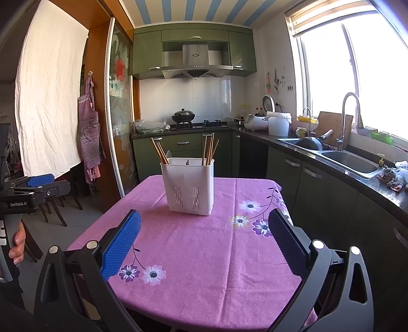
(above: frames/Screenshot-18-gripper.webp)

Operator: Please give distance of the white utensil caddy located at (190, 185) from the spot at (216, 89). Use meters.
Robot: Around 2.27 metres.
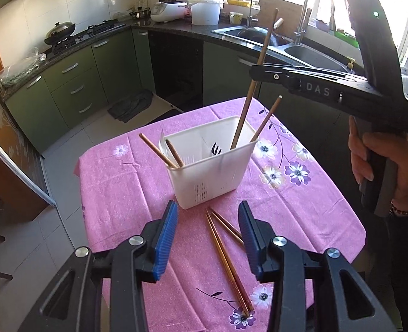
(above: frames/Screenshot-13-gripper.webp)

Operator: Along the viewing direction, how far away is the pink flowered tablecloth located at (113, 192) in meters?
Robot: Around 0.39 metres.
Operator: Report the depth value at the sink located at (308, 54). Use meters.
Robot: Around 0.84 metres.
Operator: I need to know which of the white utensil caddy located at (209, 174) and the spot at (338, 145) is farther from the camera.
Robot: The spot at (338, 145).
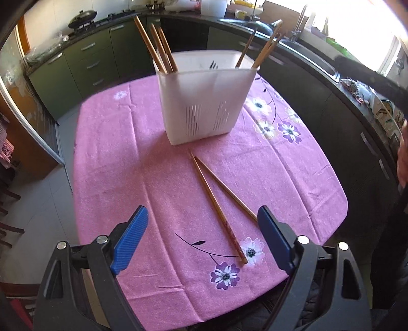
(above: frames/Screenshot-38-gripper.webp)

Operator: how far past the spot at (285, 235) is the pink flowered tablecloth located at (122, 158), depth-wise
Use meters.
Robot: Around 0.20 metres.
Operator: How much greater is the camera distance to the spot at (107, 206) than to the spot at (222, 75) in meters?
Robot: Around 0.05 metres.
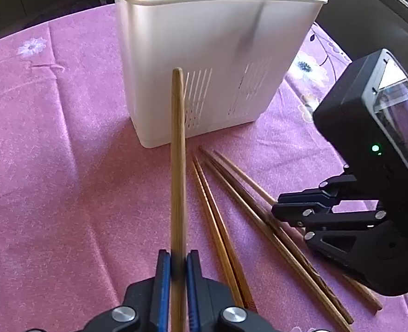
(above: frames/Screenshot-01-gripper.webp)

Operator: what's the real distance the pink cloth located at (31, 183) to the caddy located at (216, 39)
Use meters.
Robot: Around 0.20 metres.
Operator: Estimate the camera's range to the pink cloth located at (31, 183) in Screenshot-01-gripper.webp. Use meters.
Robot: Around 0.23 metres.
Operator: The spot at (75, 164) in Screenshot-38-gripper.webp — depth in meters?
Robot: Around 0.25 metres.
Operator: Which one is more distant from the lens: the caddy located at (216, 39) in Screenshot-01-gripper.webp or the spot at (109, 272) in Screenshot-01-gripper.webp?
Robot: The spot at (109, 272) in Screenshot-01-gripper.webp.
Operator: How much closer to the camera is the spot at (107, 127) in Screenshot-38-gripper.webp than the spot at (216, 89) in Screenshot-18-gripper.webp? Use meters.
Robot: 1.96 metres.
